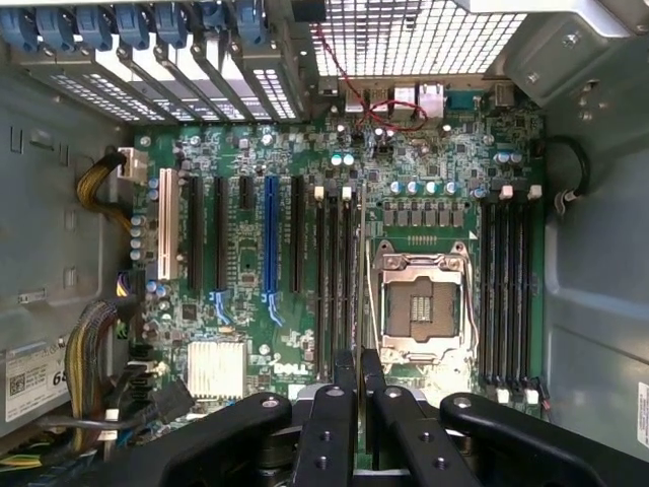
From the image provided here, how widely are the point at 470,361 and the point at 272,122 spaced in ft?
0.779

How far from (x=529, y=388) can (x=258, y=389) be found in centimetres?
20.2

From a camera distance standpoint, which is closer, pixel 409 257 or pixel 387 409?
pixel 387 409

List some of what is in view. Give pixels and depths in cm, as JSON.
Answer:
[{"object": "CPU socket", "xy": [422, 304], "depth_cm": 30.2}, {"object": "motherboard", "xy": [242, 304], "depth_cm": 31.5}]

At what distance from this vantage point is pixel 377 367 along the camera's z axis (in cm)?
13.7

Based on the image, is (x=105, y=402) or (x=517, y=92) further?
(x=517, y=92)

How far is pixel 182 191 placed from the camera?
31.7 cm

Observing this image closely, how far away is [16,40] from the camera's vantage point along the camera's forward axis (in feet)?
0.664

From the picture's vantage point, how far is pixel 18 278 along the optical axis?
0.223 meters

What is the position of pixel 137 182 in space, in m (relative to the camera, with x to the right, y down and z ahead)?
(-0.147, -0.052, 0.313)

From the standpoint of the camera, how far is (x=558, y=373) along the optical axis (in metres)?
0.277

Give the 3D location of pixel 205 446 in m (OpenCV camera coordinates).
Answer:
(-0.025, 0.041, 0.083)

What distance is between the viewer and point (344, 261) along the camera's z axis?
0.305m

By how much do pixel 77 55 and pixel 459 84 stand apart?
238 mm

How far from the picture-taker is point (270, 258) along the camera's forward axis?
0.306 metres

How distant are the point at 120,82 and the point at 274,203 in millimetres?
126

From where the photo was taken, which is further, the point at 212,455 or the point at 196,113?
the point at 196,113

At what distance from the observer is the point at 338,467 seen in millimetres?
75
